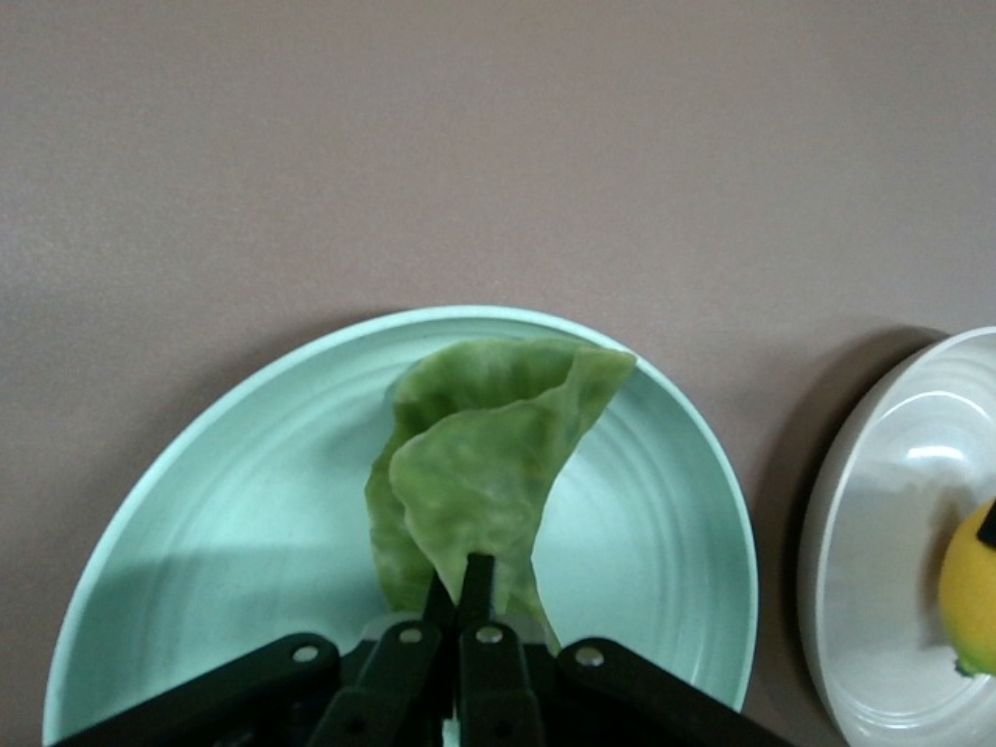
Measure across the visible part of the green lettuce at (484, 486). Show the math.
Real size: about 7.2 cm
Edge pixels: (455, 600), (523, 340)
Size in pixels = sqrt((523 - 455)^2 + (600 - 340)^2) = 269 px
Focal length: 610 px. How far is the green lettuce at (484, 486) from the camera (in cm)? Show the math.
Depth = focal length * real size / size in pixels = 610 * 7.2 / 269 = 16.3 cm
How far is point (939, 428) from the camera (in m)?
0.262
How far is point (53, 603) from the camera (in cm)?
15.0
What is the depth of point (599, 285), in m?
0.204
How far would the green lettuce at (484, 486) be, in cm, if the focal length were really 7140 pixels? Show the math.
Depth = focal length * real size / size in pixels = 7140 * 7.2 / 269 = 191.1 cm
